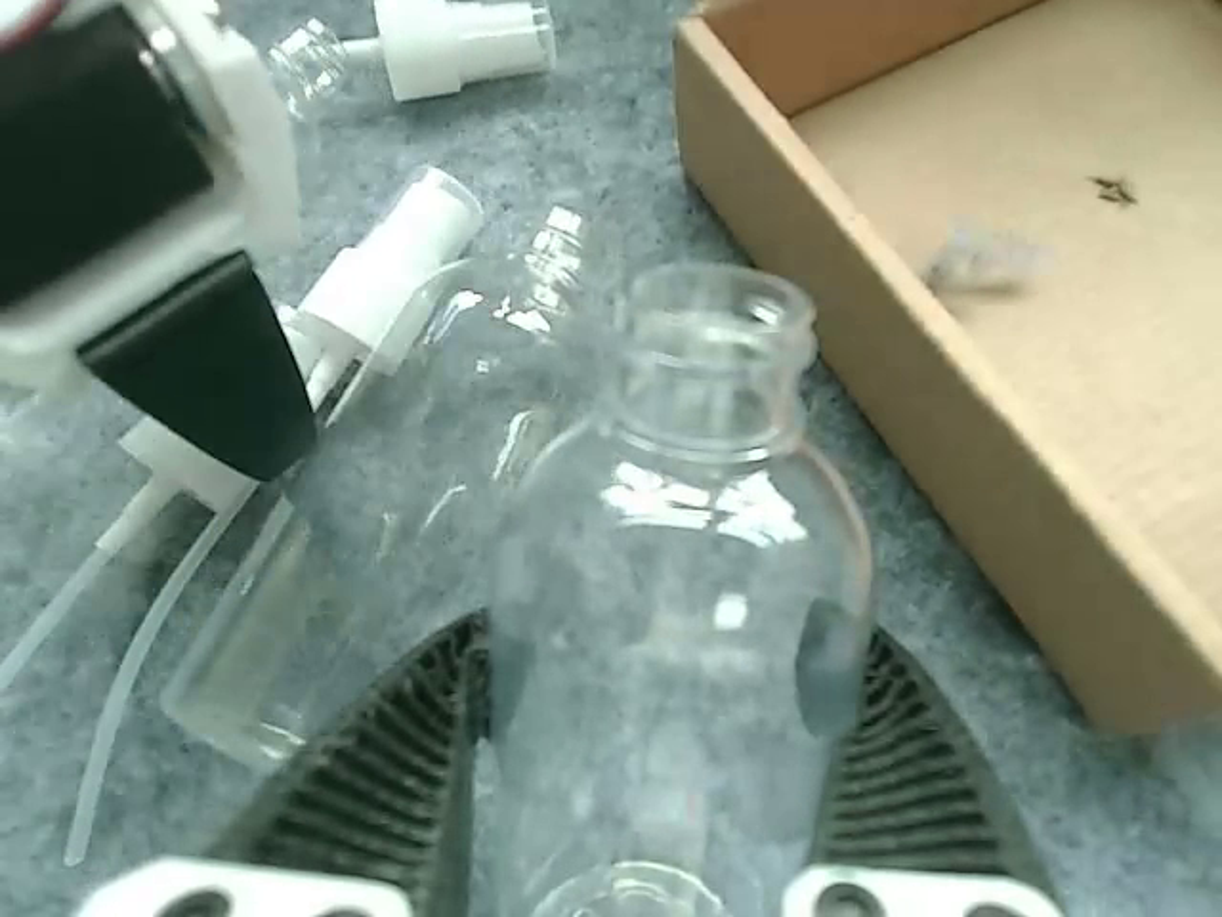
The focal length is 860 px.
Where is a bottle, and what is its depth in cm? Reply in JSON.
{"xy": [367, 558], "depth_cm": 17.2}
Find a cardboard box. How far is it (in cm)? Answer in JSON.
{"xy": [1062, 516], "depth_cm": 13.2}
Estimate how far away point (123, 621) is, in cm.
16.8
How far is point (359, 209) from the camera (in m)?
0.206
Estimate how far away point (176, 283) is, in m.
0.107
